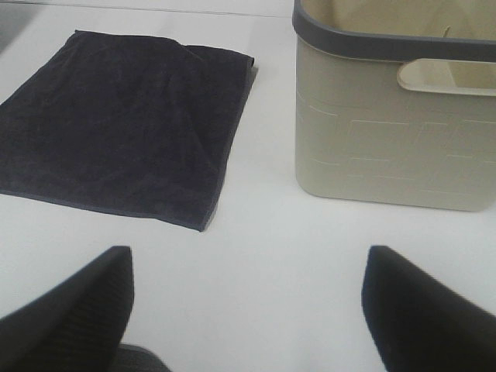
1. Is the dark charcoal towel at (121, 128) still farther away than 100cm along the line the tool tip is pointing?
No.
2. Would moving the gripper 10cm in its pointing direction leave it still before the beige bin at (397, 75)?
Yes.
3. Tell me which way, left or right, the TCP should go for the dark charcoal towel at (121, 128). Answer in a sentence.
Aligning the TCP with the dark charcoal towel at (121, 128) requires a shift to the left.
4. Does the end effector need a leftward or rightward shift to align with the beige bin? Answer in a sentence.
In this image, the beige bin sits on the gripper's right.
5. Should the arm shift up or down, in the image from its camera, to be aimed at the beige bin? Answer in a sentence.
In the camera picture, the vertical way to aim at the beige bin is up.
